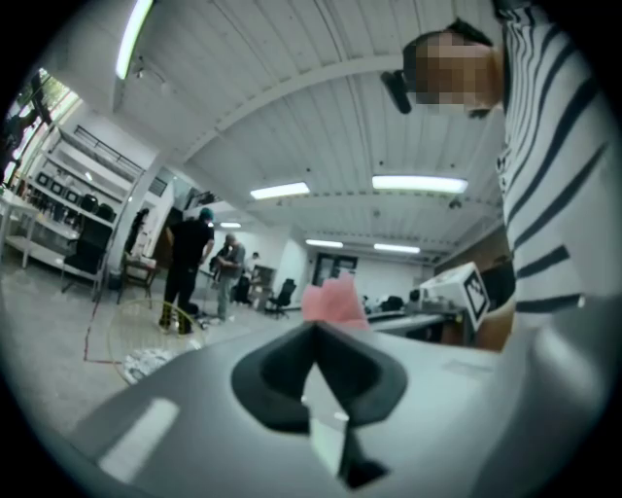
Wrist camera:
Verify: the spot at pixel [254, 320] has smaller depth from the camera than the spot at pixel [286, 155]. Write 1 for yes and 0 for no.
0
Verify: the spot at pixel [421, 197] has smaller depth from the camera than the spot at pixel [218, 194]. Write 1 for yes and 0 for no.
1
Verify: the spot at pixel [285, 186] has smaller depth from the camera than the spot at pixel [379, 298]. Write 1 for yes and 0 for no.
1
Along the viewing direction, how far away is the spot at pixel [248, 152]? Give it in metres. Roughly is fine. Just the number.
2.3
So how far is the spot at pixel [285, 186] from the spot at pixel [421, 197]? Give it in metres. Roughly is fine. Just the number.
2.7
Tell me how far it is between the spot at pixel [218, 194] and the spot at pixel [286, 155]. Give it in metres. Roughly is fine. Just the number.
2.3
